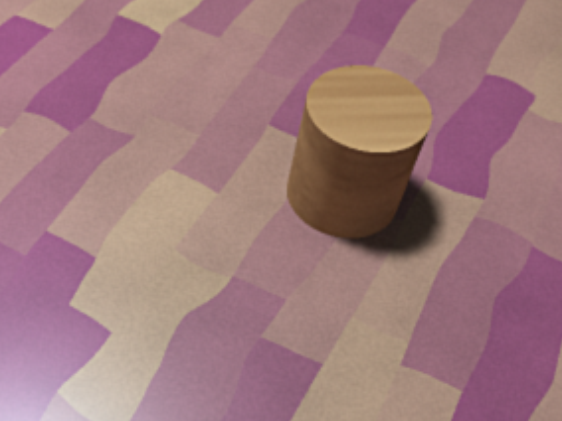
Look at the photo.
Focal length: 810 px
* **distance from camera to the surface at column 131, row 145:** 19.3 cm.
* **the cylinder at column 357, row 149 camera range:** 16.2 cm.
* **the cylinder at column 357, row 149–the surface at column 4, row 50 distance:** 10.4 cm.
